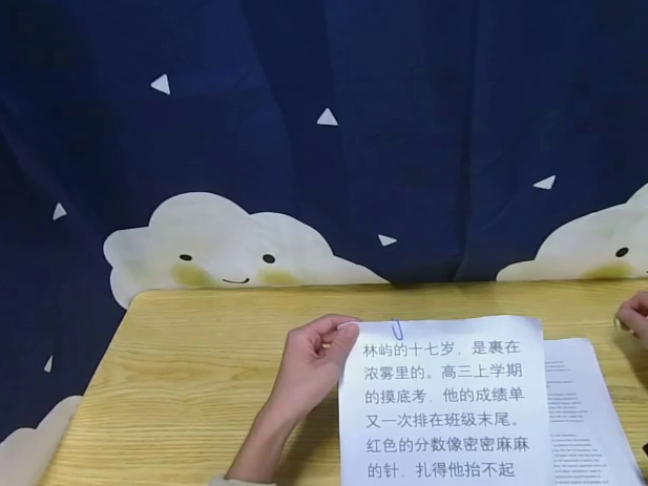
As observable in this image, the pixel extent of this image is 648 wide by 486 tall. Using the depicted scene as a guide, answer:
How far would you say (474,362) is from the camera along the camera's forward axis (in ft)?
1.65

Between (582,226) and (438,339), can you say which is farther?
(582,226)

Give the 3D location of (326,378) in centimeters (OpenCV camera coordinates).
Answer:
(0.3, 15.1, 49.4)

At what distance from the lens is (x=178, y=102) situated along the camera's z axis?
1.845ft

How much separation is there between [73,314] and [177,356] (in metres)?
0.15

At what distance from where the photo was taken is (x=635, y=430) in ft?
1.75

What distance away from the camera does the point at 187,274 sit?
0.80m

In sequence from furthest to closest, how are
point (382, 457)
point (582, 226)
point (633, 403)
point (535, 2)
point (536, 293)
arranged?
point (536, 293) → point (582, 226) → point (633, 403) → point (382, 457) → point (535, 2)

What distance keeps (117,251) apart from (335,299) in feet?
1.10

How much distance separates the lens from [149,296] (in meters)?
0.82

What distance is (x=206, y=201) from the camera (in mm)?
684

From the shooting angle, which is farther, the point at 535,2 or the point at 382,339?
the point at 382,339

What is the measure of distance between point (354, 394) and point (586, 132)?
388mm

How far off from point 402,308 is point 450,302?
7.2cm

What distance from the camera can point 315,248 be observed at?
706mm

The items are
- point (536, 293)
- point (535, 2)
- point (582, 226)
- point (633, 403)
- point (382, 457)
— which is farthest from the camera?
point (536, 293)

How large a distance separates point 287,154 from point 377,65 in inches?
6.26

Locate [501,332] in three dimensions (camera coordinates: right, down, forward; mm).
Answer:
(179, 101, 493)

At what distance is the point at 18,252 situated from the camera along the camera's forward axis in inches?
22.75

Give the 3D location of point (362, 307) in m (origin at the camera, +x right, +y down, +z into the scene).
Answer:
(0.057, 0.108, 0.743)

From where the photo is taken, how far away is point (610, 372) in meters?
0.60

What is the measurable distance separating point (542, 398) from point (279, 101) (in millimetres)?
438

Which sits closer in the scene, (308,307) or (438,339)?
(438,339)
